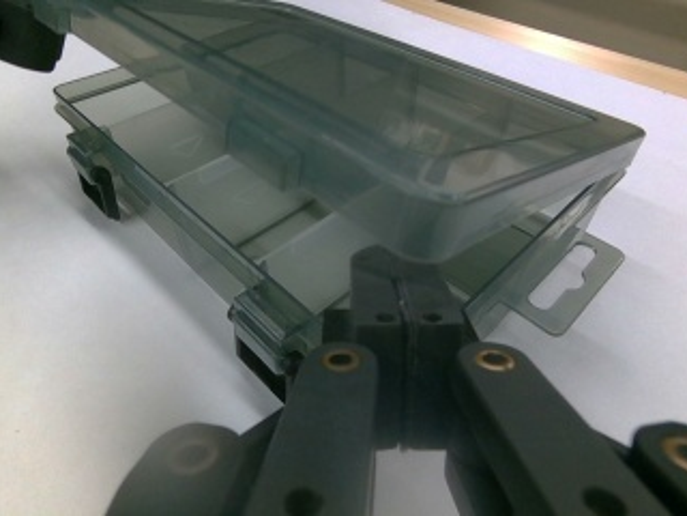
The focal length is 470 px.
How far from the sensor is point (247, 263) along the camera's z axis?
11.9cm

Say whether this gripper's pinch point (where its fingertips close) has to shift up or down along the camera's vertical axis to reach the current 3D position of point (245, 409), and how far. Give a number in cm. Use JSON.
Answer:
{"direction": "down", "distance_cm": 3.9}

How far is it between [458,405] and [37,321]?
15.6 centimetres

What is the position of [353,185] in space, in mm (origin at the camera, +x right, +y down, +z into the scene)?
(2, -13, 84)

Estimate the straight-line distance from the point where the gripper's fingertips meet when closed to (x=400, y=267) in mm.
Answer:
17

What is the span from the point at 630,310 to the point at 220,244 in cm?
14.2

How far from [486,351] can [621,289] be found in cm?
12.7

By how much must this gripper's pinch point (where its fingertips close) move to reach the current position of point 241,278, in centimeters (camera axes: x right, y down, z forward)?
(-3.7, -0.1, 1.1)

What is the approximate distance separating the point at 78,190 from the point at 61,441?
0.13 m

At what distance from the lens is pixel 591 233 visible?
19.2 cm

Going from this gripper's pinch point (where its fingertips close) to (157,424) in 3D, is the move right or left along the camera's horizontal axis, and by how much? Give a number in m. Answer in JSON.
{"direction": "left", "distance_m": 0.064}

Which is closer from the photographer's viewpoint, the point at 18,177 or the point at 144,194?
the point at 144,194

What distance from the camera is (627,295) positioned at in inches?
6.64

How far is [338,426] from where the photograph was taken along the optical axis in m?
0.06

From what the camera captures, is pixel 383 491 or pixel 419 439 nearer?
pixel 419 439

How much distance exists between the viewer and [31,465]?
0.422 feet

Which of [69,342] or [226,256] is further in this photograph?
[69,342]

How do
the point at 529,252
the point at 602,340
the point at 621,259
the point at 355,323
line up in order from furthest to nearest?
the point at 621,259 → the point at 602,340 → the point at 529,252 → the point at 355,323

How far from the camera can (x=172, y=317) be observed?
0.539ft

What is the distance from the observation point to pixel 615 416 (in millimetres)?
136

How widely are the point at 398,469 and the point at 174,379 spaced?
0.07m

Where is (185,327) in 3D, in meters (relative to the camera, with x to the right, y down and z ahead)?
(-0.054, 0.024, 0.161)

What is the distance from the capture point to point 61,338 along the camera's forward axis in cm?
15.8

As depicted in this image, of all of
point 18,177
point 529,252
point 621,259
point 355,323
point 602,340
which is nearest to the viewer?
point 355,323

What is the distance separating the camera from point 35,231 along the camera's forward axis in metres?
0.20

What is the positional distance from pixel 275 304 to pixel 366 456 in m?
0.07

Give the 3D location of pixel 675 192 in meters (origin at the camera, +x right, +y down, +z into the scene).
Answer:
(0.152, -0.030, 0.210)
